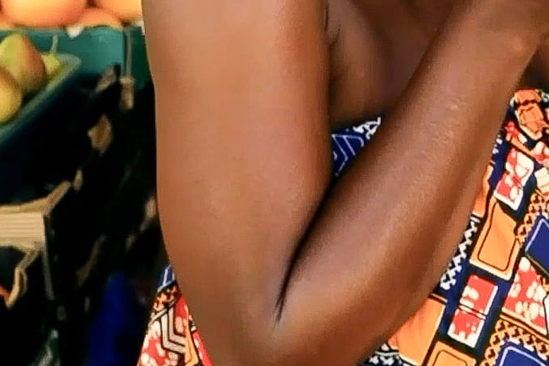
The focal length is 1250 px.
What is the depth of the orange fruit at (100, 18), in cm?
366.8
